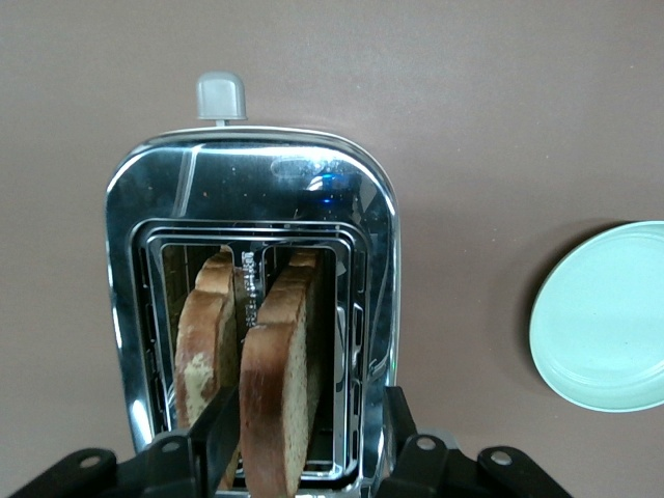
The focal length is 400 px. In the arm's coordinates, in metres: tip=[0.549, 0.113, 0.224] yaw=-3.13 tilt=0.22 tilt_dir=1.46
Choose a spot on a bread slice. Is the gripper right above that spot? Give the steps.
Bread slice: at (280, 367)
Where the gripper would land: (319, 335)
Offset right in the image ≈ -0.012 m
Offset up in the image ≈ 0.012 m, after correcting for the viewing angle (in raw pixels, the point is below the landing spot)
Image right, in the arm's axes = (cos(yaw), sin(yaw)) = (cos(-3.13), sin(-3.13)) = (-1.000, -0.012)
Image up, in the arm's axes = (-sin(yaw), cos(yaw)) = (0.012, -1.000)
Move = offset right * image right + offset up * image up = -0.012 * (-1.000, -0.012) + 0.012 * (0.012, -1.000) = (0.012, -0.012) m
Goal = tip + move = (0.549, 0.113) + (0.012, -0.012) = (0.561, 0.101) m
Length of the move = sqrt(0.012^2 + (-0.012)^2) = 0.017 m
Lined up (within 0.02 m)? 0.017 < 0.02, so yes
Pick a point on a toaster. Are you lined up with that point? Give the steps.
Toaster: at (261, 192)
Where the gripper would land: (319, 335)
Offset right in the image ≈ -0.023 m
Offset up in the image ≈ 0.079 m
Image right, in the arm's axes = (cos(yaw), sin(yaw)) = (cos(-3.13), sin(-3.13)) = (-1.000, -0.012)
Image up, in the arm's axes = (-sin(yaw), cos(yaw)) = (0.012, -1.000)
Move = offset right * image right + offset up * image up = -0.023 * (-1.000, -0.012) + 0.079 * (0.012, -1.000) = (0.024, -0.079) m
Goal = tip + move = (0.549, 0.113) + (0.024, -0.079) = (0.573, 0.034) m
Length of the move = sqrt(0.024^2 + (-0.079)^2) = 0.083 m
Lined up (within 0.02 m)? 0.083 >= 0.02, so no
